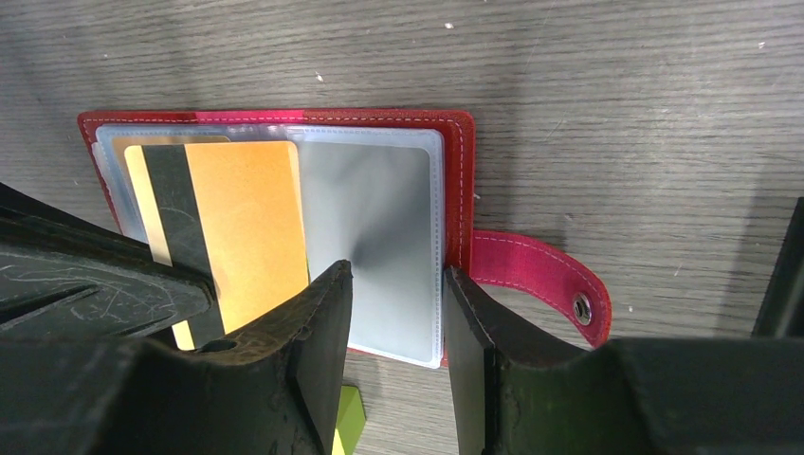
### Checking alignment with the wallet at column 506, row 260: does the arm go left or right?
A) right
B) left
A

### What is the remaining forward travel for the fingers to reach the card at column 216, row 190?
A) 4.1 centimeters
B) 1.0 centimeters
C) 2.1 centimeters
C

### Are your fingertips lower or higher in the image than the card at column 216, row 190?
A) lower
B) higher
A

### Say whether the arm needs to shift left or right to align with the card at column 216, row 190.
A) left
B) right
A

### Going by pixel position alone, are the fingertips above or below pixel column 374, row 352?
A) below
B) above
B

